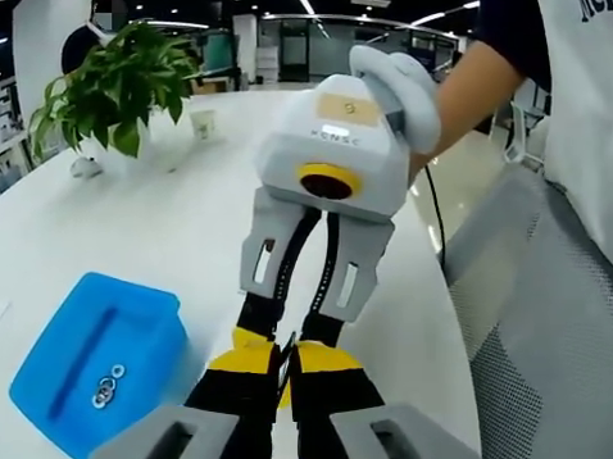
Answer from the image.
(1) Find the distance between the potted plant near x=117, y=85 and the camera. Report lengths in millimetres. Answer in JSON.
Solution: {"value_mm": 319}
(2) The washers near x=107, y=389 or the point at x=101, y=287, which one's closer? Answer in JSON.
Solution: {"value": "washers near x=107, y=389"}
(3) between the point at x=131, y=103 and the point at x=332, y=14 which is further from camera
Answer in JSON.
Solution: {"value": "point at x=332, y=14"}
